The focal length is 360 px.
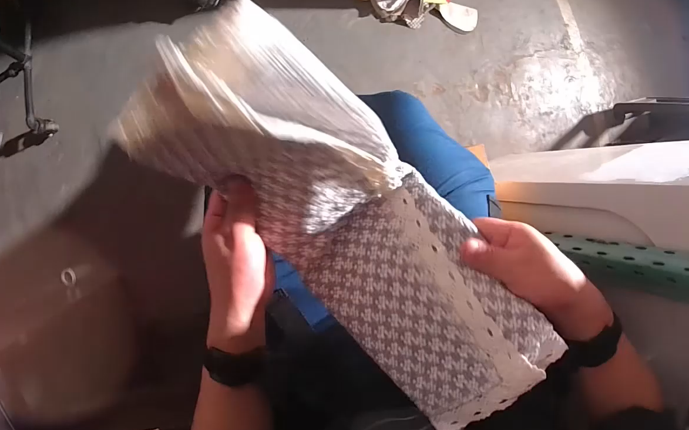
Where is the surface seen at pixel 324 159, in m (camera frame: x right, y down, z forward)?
(-0.016, -0.044, 0.288)

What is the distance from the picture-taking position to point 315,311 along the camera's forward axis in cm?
40.9

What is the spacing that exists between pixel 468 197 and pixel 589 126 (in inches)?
64.03

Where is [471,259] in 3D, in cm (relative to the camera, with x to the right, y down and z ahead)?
(10.9, 3.9, 29.8)

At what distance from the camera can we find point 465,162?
18.55 inches

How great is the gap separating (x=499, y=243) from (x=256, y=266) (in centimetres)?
22.2

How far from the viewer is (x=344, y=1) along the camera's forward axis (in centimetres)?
115.3

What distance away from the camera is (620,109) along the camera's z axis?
1491 millimetres

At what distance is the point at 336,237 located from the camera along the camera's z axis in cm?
36.9

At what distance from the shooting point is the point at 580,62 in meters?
1.526

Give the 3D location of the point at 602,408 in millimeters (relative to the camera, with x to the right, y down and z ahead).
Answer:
(269, 215, 271)

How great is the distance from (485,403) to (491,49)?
145.6 cm

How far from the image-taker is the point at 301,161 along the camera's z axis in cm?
28.2

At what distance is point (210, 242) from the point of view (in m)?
0.312

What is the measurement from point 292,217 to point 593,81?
2030mm

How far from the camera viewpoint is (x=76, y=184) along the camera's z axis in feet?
3.440
